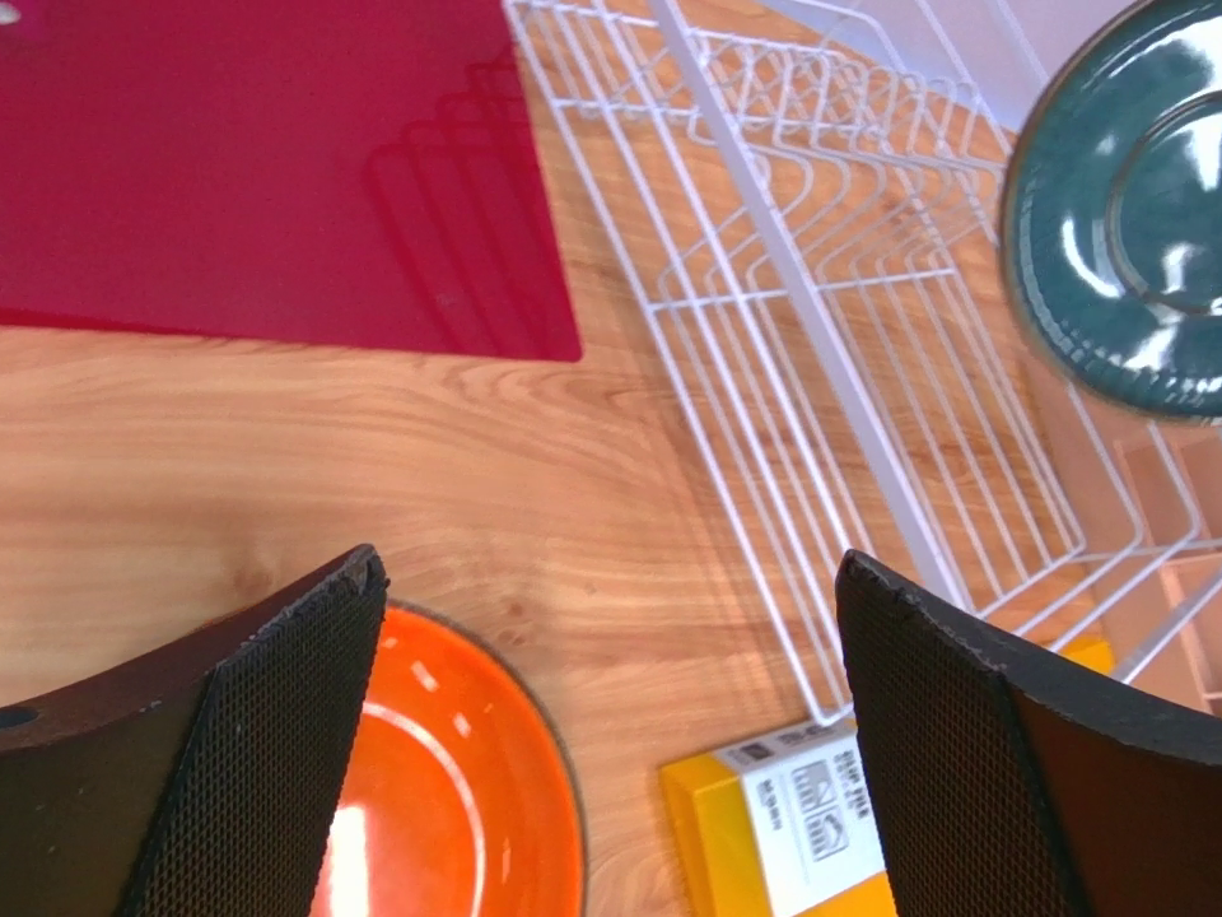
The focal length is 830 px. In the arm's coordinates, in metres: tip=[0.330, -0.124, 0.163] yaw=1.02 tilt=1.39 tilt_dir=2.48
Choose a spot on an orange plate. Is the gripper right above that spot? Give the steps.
Orange plate: at (455, 842)
Where the gripper would land: (366, 714)
Gap right in the image: about 0.031 m
Gap up in the image: about -0.037 m
Image right, in the arm's axes = (cos(yaw), sin(yaw)) = (cos(1.02), sin(1.02)) = (0.523, 0.852)
Image up, in the arm's axes = (-sin(yaw), cos(yaw)) = (-0.852, 0.523)
Move = gap right * image right + gap up * image up = 0.031 * (0.523, 0.852) + (-0.037) * (-0.852, 0.523) = (0.048, 0.007) m
New position = tip + move = (0.330, -0.124) + (0.048, 0.007) = (0.378, -0.117) m
Distance to move = sqrt(0.048^2 + 0.007^2) = 0.049 m
Lined up (within 0.02 m)? 0.049 >= 0.02, so no
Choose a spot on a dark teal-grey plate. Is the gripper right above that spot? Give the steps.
Dark teal-grey plate: at (1218, 131)
Where the gripper would land: (366, 714)
Gap right in the image: about 0.183 m
Gap up in the image: about 0.161 m
Image right, in the arm's axes = (cos(yaw), sin(yaw)) = (cos(1.02), sin(1.02)) = (0.523, 0.852)
Image up, in the arm's axes = (-sin(yaw), cos(yaw)) = (-0.852, 0.523)
Move = gap right * image right + gap up * image up = 0.183 * (0.523, 0.852) + 0.161 * (-0.852, 0.523) = (-0.041, 0.240) m
New position = tip + move = (0.330, -0.124) + (-0.041, 0.240) = (0.289, 0.116) m
Distance to move = sqrt((-0.041)^2 + 0.240^2) = 0.243 m
Lined up (within 0.02 m)? 0.243 >= 0.02, so no
